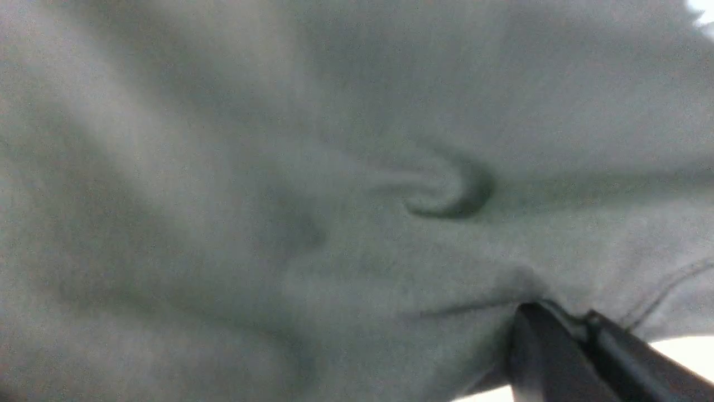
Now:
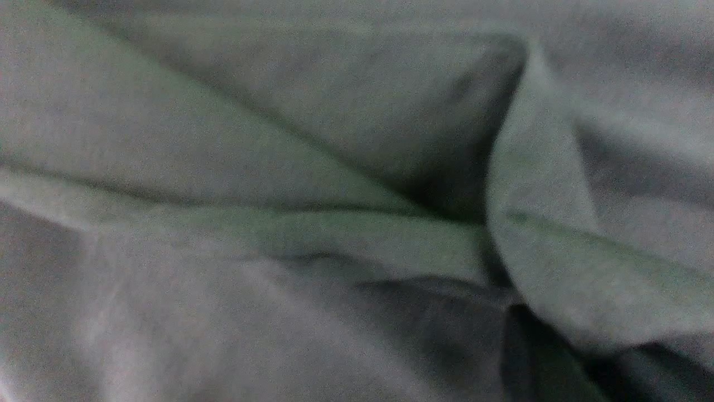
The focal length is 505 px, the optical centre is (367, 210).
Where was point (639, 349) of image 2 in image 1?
on the gripper
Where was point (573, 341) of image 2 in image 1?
on the gripper
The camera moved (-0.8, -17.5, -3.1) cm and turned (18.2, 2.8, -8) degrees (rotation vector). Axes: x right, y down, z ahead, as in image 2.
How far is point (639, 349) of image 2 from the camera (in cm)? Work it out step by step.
Match in image 1: it moves with the camera, so can't triangulate
Depth ≈ 9.0 cm
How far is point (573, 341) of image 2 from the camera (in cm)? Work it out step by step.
Match in image 1: it moves with the camera, so can't triangulate
Depth ≈ 9.7 cm
